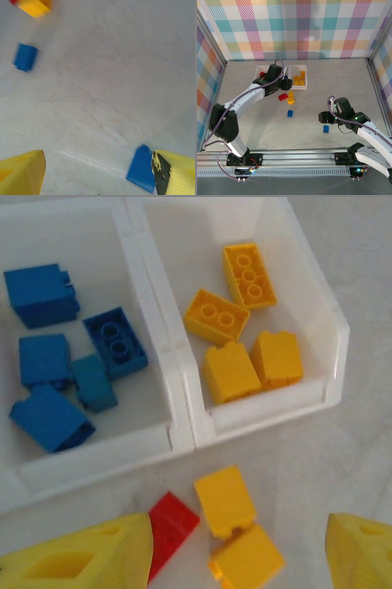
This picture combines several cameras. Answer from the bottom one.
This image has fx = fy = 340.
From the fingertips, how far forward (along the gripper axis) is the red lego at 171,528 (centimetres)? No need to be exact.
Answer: 10 centimetres.
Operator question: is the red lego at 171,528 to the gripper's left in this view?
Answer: Yes.
